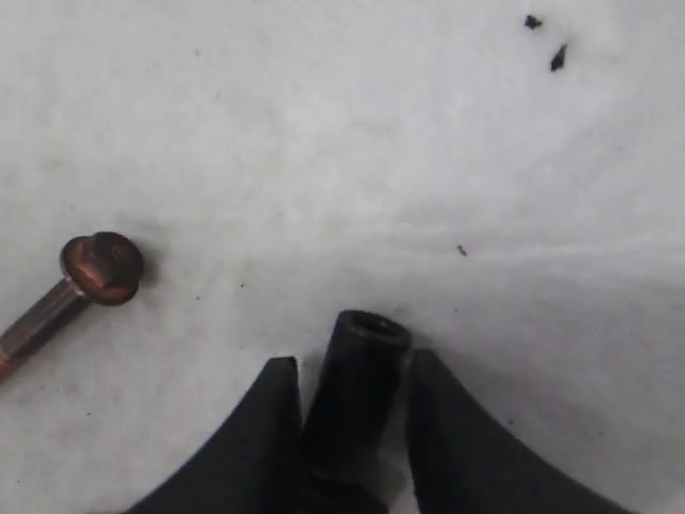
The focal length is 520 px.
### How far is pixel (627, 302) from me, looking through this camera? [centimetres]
11.3 centimeters.

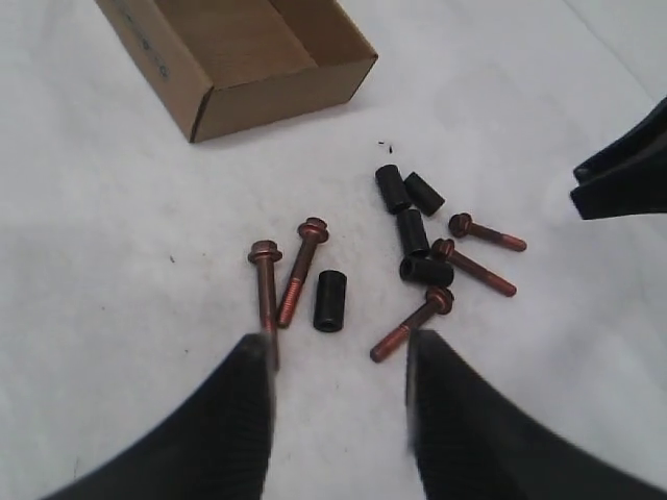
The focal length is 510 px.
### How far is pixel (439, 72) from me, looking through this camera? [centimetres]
50.0 centimeters.

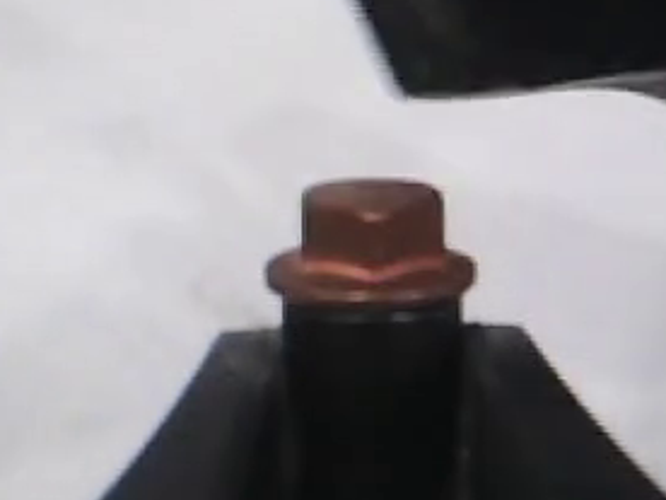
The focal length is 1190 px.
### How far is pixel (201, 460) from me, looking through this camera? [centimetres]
9.2 centimeters.

